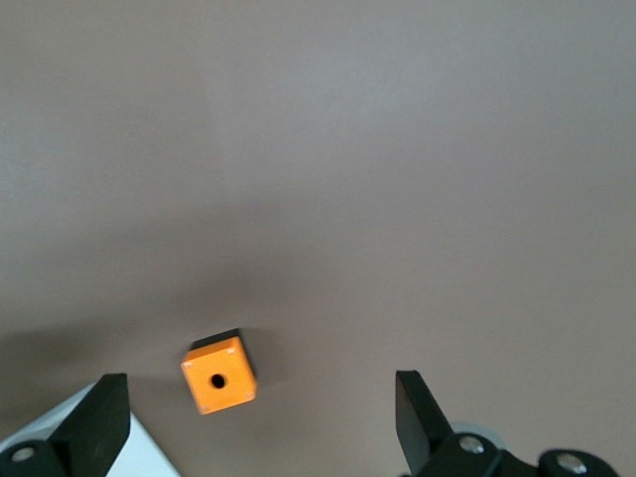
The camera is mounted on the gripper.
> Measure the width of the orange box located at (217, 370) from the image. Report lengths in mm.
Close to 84 millimeters.
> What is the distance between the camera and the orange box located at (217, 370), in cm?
That's 58.1 centimeters.
